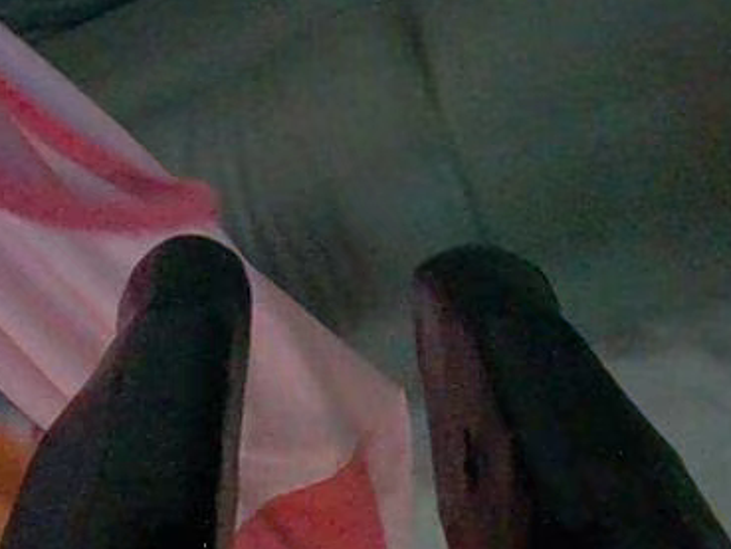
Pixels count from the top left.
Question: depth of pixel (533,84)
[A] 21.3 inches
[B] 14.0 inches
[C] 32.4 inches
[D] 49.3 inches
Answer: A

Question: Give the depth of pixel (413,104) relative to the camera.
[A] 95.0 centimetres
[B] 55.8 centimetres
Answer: B

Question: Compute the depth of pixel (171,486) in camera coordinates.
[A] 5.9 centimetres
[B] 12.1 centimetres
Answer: A

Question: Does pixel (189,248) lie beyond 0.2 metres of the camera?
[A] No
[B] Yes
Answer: A

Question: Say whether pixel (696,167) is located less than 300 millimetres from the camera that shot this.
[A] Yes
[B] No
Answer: B

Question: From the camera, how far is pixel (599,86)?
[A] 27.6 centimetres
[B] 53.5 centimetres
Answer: B

